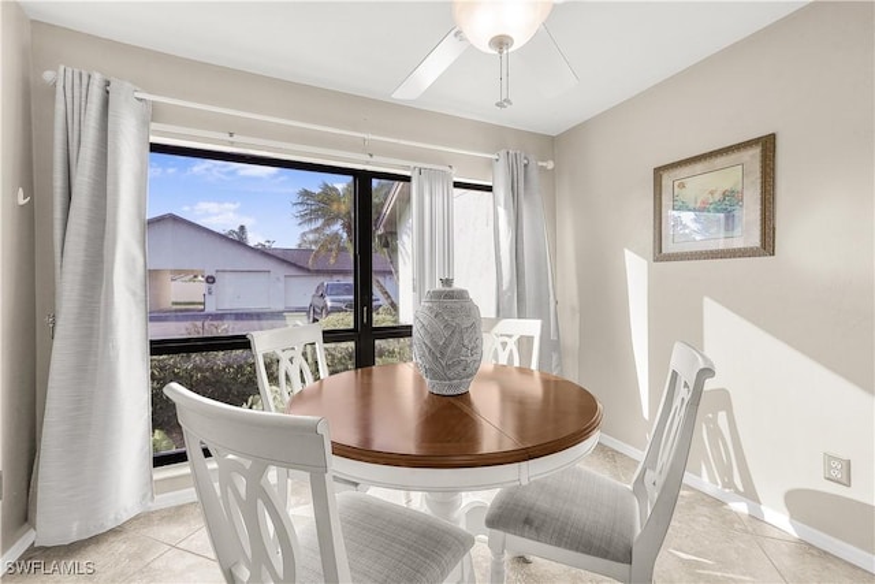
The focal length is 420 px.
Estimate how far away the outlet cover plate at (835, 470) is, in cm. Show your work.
Opposite edges: (825, 453), (849, 486)
Physical span ≈ 18.5 cm
Apparent span = √((849 − 825)² + (486 − 453)²) = 41 px
Distance = focal length × physical span / apparent span = 420 × 18.5 / 41 = 189.5 cm
